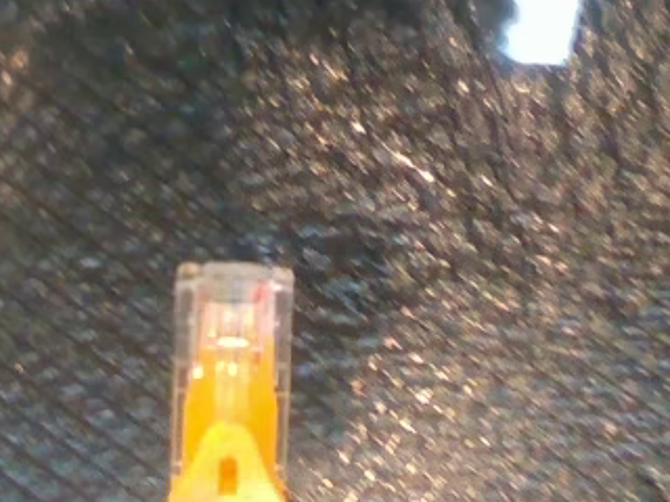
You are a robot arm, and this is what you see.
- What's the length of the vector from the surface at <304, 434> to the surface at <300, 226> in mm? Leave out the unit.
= 61
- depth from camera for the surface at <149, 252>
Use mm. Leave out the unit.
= 370
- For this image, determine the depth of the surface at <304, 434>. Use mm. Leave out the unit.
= 372
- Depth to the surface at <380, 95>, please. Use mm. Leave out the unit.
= 374
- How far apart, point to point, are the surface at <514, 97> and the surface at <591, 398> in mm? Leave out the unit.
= 90
